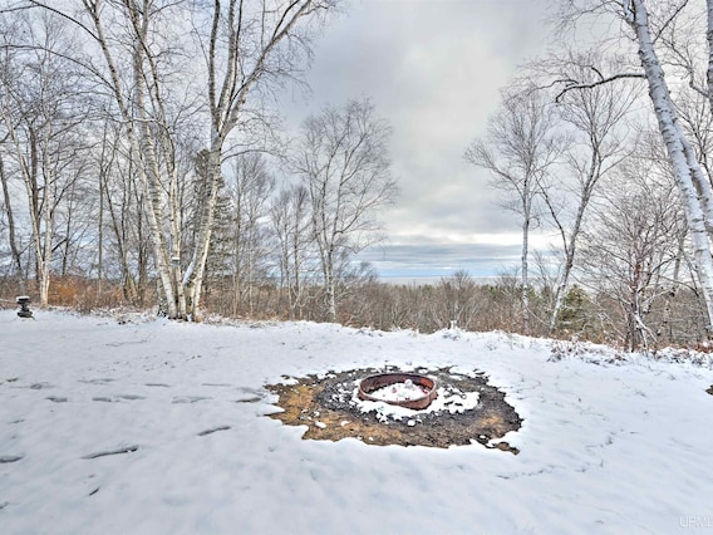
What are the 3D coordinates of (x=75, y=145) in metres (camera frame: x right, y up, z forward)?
(-9.88, 4.30, 11.70)

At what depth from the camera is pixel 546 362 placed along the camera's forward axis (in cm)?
539

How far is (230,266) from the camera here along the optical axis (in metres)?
19.5

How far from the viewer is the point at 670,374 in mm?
4478

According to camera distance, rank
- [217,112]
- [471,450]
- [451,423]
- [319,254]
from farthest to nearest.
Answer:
[319,254]
[217,112]
[451,423]
[471,450]

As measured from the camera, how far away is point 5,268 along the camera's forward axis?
16352 mm

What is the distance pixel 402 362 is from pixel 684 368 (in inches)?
151

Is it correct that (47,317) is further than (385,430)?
Yes

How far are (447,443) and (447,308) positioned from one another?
21.4 meters

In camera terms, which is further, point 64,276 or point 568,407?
point 64,276

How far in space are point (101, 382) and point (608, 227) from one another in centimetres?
1077

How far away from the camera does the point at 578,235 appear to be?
10455 mm

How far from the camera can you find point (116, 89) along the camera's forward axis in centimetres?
710

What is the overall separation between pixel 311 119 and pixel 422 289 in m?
20.7

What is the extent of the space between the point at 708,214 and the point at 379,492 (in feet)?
20.6

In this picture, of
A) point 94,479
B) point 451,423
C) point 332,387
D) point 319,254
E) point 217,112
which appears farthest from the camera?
point 319,254

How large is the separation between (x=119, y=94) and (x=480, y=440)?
904 centimetres

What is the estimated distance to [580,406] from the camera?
12.3ft

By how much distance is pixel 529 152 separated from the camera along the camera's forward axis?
11485 mm

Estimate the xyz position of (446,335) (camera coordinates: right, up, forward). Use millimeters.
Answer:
(1962, -1506, 7457)

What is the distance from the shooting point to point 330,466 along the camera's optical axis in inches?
101

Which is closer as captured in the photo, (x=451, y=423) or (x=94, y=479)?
(x=94, y=479)

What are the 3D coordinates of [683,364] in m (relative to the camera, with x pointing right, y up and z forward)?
(4.62, -1.38, 4.87)
